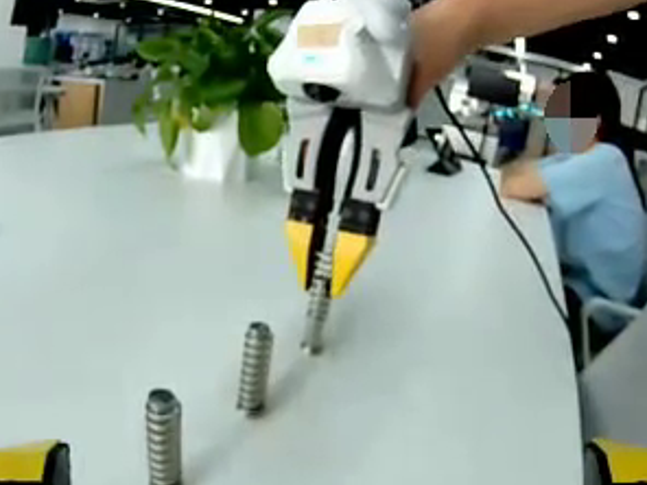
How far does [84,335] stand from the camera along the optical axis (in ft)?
0.95

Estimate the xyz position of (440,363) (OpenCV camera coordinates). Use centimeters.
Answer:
(9.1, 9.3, 34.1)

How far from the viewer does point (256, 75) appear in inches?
26.11

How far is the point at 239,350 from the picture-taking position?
0.32 metres

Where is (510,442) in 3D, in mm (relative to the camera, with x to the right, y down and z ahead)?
(121, 128, 260)

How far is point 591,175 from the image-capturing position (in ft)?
3.38

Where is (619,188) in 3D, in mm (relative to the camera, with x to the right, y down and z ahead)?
(779, -144, 1032)

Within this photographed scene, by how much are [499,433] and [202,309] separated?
242 mm

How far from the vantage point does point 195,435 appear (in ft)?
0.75

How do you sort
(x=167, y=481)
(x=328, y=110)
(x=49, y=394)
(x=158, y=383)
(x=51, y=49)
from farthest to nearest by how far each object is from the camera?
(x=51, y=49) > (x=328, y=110) > (x=158, y=383) > (x=49, y=394) > (x=167, y=481)

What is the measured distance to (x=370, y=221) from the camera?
0.952ft

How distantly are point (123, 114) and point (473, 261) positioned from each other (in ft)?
15.16

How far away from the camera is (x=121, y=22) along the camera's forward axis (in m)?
5.58

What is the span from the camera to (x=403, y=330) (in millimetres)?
384

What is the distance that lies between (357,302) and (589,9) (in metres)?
0.32

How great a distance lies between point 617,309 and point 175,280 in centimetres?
101.7

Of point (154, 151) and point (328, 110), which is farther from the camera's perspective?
point (154, 151)

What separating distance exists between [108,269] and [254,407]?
21.9cm

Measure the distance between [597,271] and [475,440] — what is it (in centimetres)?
101.9

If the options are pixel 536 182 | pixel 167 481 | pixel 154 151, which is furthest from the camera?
pixel 536 182

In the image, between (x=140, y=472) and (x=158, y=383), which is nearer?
(x=140, y=472)

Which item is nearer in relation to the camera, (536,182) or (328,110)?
(328,110)

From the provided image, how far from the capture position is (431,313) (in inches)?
16.61
